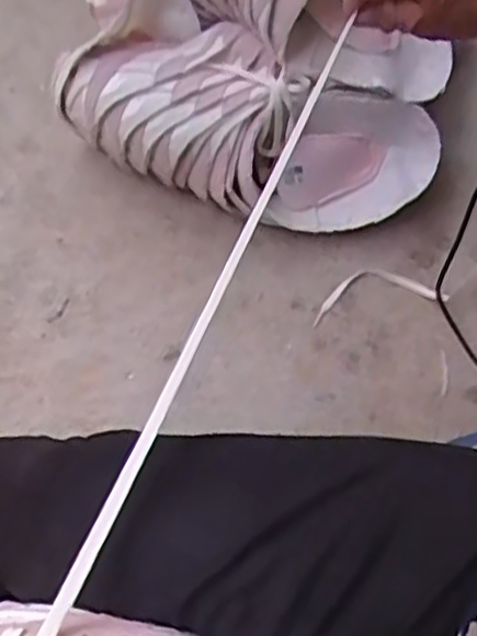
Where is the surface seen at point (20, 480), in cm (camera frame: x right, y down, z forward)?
(-13.1, 9.8, 47.3)

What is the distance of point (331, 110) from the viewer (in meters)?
0.85

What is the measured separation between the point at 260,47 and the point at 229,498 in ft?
1.74

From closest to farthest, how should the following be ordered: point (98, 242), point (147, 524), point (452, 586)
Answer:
point (452, 586), point (147, 524), point (98, 242)

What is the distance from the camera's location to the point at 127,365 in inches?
33.32

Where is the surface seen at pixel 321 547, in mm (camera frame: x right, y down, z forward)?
(42, 116, 386)

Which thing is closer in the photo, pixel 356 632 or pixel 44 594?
pixel 356 632

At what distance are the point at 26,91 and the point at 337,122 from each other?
41.0cm

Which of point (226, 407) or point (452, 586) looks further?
point (226, 407)

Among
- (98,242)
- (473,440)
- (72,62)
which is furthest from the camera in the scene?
(98,242)

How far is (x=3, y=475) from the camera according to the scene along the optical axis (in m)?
0.49

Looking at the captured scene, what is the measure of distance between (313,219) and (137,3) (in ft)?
0.98

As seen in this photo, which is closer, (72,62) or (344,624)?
(344,624)

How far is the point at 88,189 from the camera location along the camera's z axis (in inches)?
37.39

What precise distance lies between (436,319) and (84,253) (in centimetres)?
41.1

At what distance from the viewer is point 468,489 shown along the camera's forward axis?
0.40m

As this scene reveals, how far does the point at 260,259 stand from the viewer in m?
0.90

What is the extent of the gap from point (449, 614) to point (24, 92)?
86.0 centimetres

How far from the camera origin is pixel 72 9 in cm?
108.6

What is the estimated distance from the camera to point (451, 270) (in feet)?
2.82

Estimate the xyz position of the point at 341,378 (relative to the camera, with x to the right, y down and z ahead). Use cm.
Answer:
(11.3, 6.6, 84.3)

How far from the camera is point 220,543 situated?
40.3 centimetres

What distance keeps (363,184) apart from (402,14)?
40.7 cm
